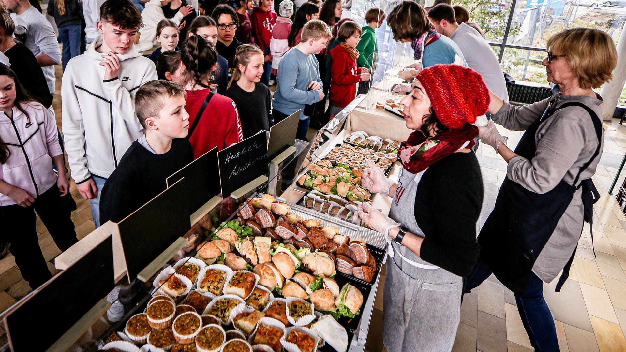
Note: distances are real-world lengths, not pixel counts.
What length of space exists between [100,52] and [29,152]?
0.78 meters

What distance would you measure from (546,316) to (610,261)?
1940 mm

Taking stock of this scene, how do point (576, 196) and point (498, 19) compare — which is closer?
point (576, 196)

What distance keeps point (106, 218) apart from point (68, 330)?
76cm

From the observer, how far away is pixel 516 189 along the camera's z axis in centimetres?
212

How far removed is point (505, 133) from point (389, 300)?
20.3 ft

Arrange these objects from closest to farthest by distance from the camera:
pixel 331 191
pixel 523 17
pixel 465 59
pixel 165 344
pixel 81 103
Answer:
pixel 165 344 < pixel 81 103 < pixel 331 191 < pixel 465 59 < pixel 523 17

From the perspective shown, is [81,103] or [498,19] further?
[498,19]

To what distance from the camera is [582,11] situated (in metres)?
7.96

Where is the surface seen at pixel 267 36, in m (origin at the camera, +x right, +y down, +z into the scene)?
(-0.81, -2.48, 6.15)

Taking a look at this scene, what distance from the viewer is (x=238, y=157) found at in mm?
1614

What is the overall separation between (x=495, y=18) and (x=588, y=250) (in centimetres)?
702

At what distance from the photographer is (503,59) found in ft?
29.1

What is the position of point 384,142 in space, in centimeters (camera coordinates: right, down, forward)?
(74, -35, 359)

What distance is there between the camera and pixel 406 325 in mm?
1814

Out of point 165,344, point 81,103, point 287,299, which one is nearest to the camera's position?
point 165,344

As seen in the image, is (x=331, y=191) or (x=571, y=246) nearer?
(x=571, y=246)

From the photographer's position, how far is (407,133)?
361 cm

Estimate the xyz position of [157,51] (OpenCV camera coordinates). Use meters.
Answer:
(-1.49, -1.20, 3.33)

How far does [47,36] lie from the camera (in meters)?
3.54

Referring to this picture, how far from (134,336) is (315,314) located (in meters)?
0.70

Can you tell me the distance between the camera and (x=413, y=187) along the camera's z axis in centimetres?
158

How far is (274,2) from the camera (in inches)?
315
